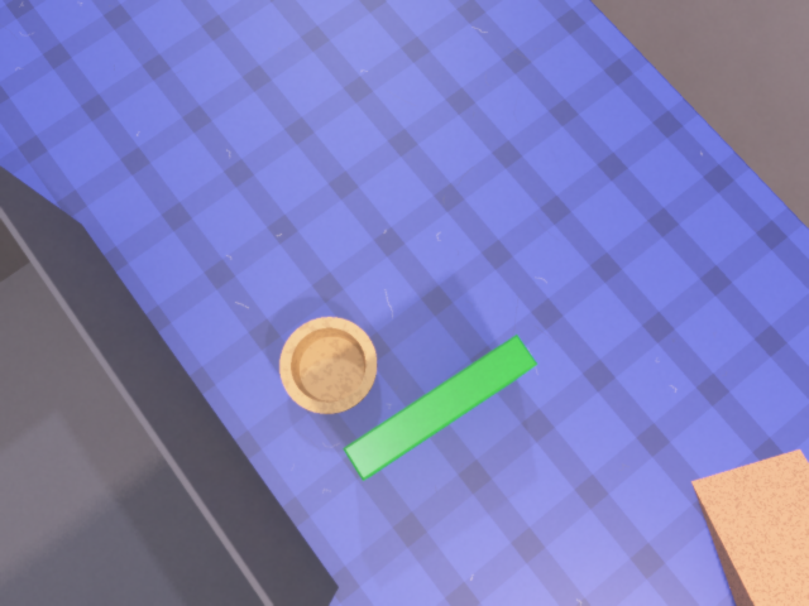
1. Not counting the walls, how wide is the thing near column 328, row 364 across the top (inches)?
1.1
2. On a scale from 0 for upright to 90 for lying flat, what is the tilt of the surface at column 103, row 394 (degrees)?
90
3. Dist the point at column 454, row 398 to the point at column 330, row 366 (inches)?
2.5
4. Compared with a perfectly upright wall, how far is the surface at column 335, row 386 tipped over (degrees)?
90
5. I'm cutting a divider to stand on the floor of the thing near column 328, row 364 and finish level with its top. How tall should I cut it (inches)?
0.5
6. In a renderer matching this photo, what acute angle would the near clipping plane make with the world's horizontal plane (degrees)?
13
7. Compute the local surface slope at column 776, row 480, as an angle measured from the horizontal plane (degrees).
21
